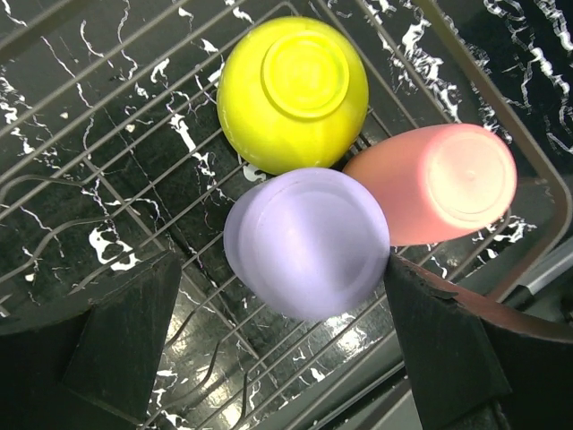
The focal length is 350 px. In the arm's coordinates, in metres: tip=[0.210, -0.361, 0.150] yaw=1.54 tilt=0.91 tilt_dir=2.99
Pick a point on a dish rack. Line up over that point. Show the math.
Dish rack: pixel (229, 391)
Where the gripper would land: (283, 263)
Offset right in the picture ~ -0.022 m
Offset up in the picture ~ -0.116 m
Picture right, in the arm's axes = (cos(yaw), sin(yaw)) = (cos(1.54), sin(1.54)) = (0.031, 1.000)
Picture up, in the arm's axes = (-sin(yaw), cos(yaw)) = (-1.000, 0.031)
Move = offset right * picture right + offset up * picture up = -0.022 * (0.031, 1.000) + (-0.116) * (-1.000, 0.031) = (0.115, -0.026) m
New position = tip + move = (0.210, -0.361) + (0.115, -0.026) = (0.325, -0.387) m
Distance to move = sqrt(0.115**2 + (-0.026)**2) = 0.118 m
Lined up before moving (within 0.02 m)? 0.118 >= 0.02, so no
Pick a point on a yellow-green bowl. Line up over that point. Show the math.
Yellow-green bowl: pixel (293, 93)
Where the gripper would land: (283, 263)
Offset right in the picture ~ 0.013 m
Offset up in the picture ~ 0.095 m
Picture right, in the arm's axes = (cos(yaw), sin(yaw)) = (cos(1.54), sin(1.54)) = (0.031, 1.000)
Picture up, in the arm's axes = (-sin(yaw), cos(yaw)) = (-1.000, 0.031)
Move = offset right * picture right + offset up * picture up = 0.013 * (0.031, 1.000) + 0.095 * (-1.000, 0.031) = (-0.095, 0.016) m
New position = tip + move = (0.210, -0.361) + (-0.095, 0.016) = (0.115, -0.345) m
Distance to move = sqrt((-0.095)**2 + 0.016**2) = 0.096 m
Lined up before moving (within 0.02 m)? 0.096 >= 0.02, so no
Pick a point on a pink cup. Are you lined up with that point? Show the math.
Pink cup: pixel (442, 181)
Where the gripper would land: (283, 263)
Offset right in the picture ~ 0.078 m
Offset up in the picture ~ 0.038 m
Picture right, in the arm's axes = (cos(yaw), sin(yaw)) = (cos(1.54), sin(1.54)) = (0.031, 1.000)
Picture up, in the arm's axes = (-sin(yaw), cos(yaw)) = (-1.000, 0.031)
Move = offset right * picture right + offset up * picture up = 0.078 * (0.031, 1.000) + 0.038 * (-1.000, 0.031) = (-0.036, 0.079) m
New position = tip + move = (0.210, -0.361) + (-0.036, 0.079) = (0.174, -0.282) m
Distance to move = sqrt((-0.036)**2 + 0.079**2) = 0.087 m
Lined up (within 0.02 m)? 0.087 >= 0.02, so no
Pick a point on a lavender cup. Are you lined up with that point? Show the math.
Lavender cup: pixel (307, 239)
Where the gripper would land: (283, 263)
Offset right in the picture ~ 0.008 m
Offset up in the picture ~ 0.011 m
Picture right, in the arm's axes = (cos(yaw), sin(yaw)) = (cos(1.54), sin(1.54)) = (0.031, 1.000)
Picture up, in the arm's axes = (-sin(yaw), cos(yaw)) = (-1.000, 0.031)
Move = offset right * picture right + offset up * picture up = 0.008 * (0.031, 1.000) + 0.011 * (-1.000, 0.031) = (-0.011, 0.008) m
New position = tip + move = (0.210, -0.361) + (-0.011, 0.008) = (0.199, -0.353) m
Distance to move = sqrt((-0.011)**2 + 0.008**2) = 0.014 m
Lined up (within 0.02 m)? 0.014 < 0.02, so yes
